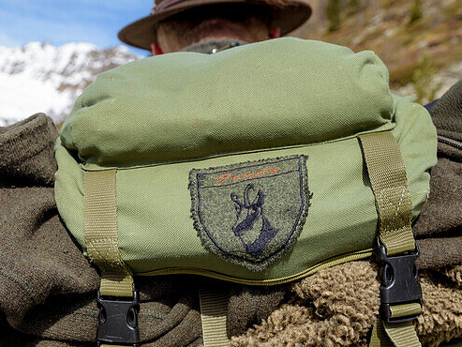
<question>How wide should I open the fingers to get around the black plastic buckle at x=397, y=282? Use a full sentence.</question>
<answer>For the black plastic buckle at x=397, y=282, the width is 31 mm.</answer>
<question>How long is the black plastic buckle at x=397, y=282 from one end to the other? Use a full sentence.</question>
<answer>Lengthwise, the black plastic buckle at x=397, y=282 comes in at around 61 mm.</answer>
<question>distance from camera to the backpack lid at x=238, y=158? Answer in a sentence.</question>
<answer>The distance from the camera to the backpack lid at x=238, y=158 comes out to 406 mm.</answer>
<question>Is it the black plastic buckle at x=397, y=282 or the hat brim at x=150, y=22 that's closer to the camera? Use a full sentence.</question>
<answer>When the black plastic buckle at x=397, y=282 and the hat brim at x=150, y=22 are compared by distance to the camera, the closer is the black plastic buckle.</answer>
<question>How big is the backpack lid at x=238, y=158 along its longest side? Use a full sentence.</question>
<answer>The longest visible dimension of the backpack lid at x=238, y=158 is 285 mm.</answer>
